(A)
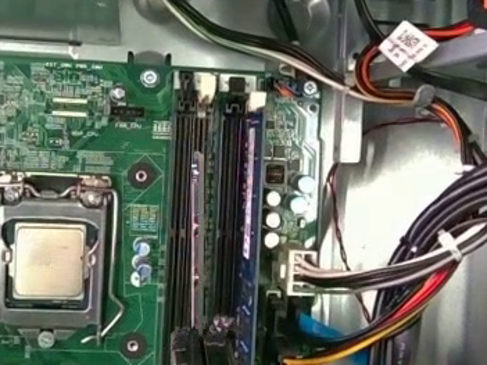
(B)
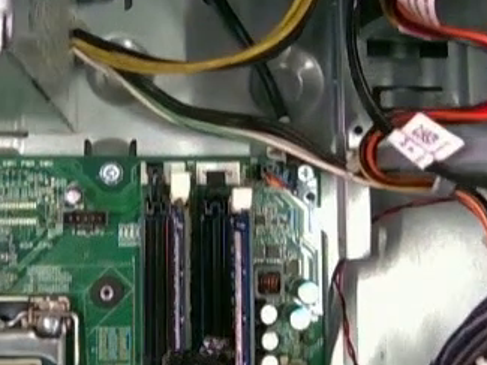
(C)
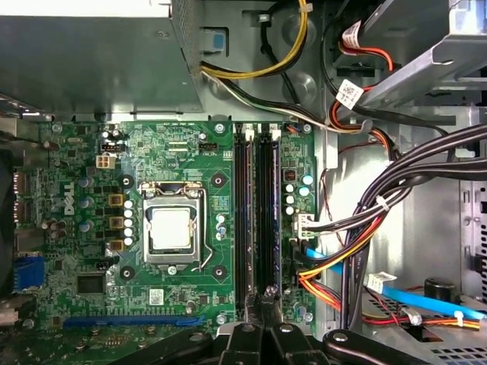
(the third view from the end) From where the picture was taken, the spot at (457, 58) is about 176 millimeters away.
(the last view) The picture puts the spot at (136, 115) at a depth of 260 millimeters.
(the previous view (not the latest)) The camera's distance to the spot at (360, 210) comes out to 241 millimeters.
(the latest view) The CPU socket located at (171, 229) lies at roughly 248 millimeters from the camera.
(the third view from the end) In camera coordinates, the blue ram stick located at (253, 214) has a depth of 235 millimeters.
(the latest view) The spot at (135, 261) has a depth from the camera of 252 millimeters.
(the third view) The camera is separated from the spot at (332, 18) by 269 millimeters.
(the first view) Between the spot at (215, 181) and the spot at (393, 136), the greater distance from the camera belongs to the spot at (393, 136).
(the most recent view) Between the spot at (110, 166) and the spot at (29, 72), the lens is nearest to the spot at (29, 72).
